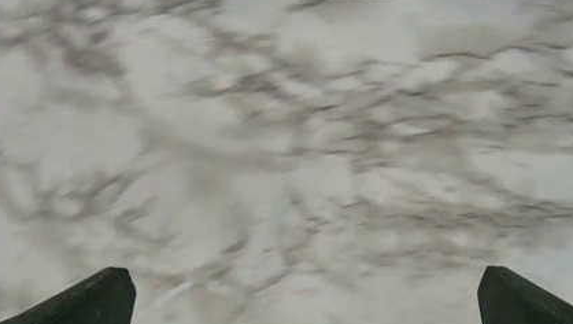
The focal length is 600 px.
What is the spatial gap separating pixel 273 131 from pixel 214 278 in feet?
0.328

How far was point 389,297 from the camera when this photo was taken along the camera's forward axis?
32.1 centimetres

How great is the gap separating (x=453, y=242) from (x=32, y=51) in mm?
370

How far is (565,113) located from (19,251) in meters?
0.396

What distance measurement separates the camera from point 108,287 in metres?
0.135

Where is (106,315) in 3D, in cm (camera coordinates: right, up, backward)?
(-4.0, -3.4, -13.4)

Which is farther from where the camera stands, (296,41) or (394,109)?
(296,41)

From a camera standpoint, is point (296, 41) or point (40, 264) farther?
point (40, 264)

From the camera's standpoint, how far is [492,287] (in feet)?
0.442

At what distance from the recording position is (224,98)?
0.399m

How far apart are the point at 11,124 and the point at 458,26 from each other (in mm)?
358

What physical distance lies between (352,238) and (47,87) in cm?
28.4

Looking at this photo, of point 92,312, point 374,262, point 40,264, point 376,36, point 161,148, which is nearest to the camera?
point 92,312

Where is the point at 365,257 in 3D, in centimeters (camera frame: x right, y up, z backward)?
(4.5, -5.4, -33.2)

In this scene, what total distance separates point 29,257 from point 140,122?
0.454 ft

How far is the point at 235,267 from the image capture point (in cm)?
37.2

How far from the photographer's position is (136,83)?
1.437ft

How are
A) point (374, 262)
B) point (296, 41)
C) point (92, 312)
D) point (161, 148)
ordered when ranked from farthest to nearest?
point (161, 148) > point (296, 41) > point (374, 262) > point (92, 312)

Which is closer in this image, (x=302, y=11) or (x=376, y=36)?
(x=376, y=36)

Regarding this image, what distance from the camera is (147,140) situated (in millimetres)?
424

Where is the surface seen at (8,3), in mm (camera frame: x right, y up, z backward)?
(-230, 131, -521)

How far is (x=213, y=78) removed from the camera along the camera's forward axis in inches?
15.96

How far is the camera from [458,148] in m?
0.318
